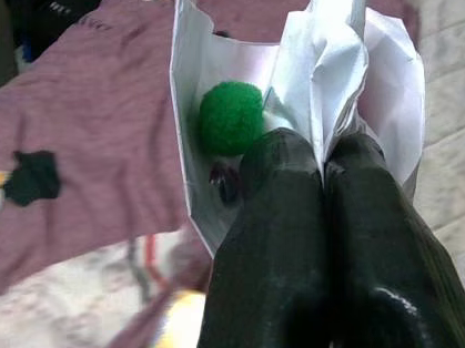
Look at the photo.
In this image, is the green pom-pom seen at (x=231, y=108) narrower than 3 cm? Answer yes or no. Yes.
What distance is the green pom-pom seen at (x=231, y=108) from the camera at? 10.4 cm.
